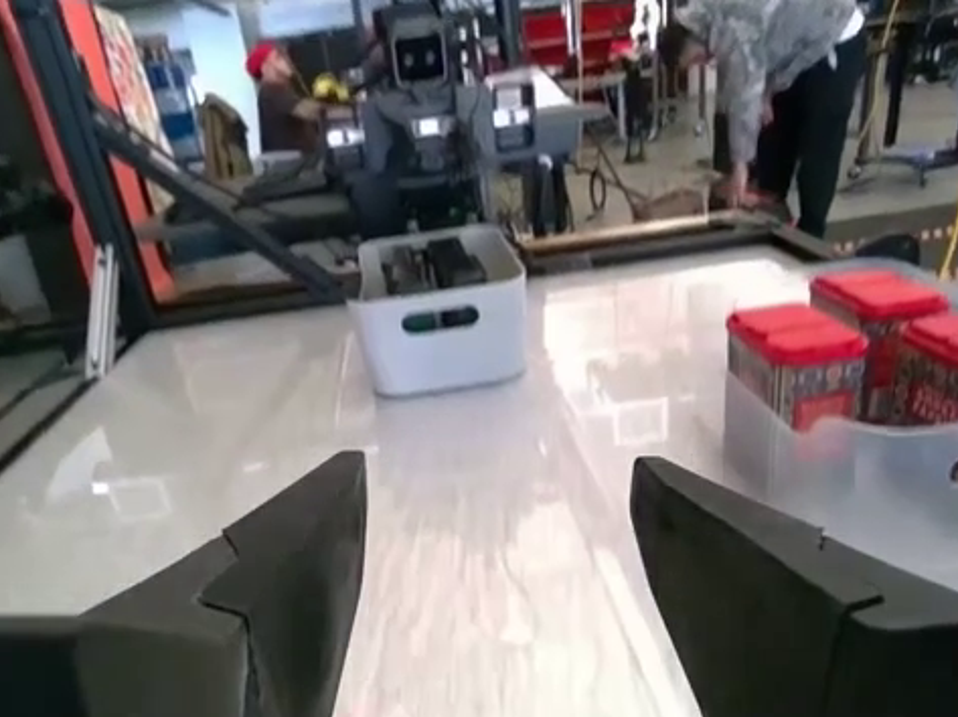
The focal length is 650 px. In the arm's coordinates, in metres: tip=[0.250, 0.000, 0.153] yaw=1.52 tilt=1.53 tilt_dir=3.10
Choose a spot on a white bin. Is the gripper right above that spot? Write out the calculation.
White bin: at (434, 333)
Spot straight below the gripper: below the image
Error right in the image ~ -0.032 m
Error up in the image ~ 0.392 m
Image right, in the arm's axes = (cos(yaw), sin(yaw)) = (cos(1.52), sin(1.52)) = (0.051, 0.999)
Image up, in the arm's axes = (-sin(yaw), cos(yaw)) = (-0.999, 0.051)
Move = error right * image right + error up * image up = -0.032 * (0.051, 0.999) + 0.392 * (-0.999, 0.051) = (-0.393, -0.012) m
Goal = tip + move = (0.250, 0.000) + (-0.393, -0.012) = (-0.143, -0.012) m
Distance to move = sqrt((-0.393)**2 + (-0.012)**2) = 0.393 m
Lined up (within 0.02 m)? 0.393 >= 0.02, so no
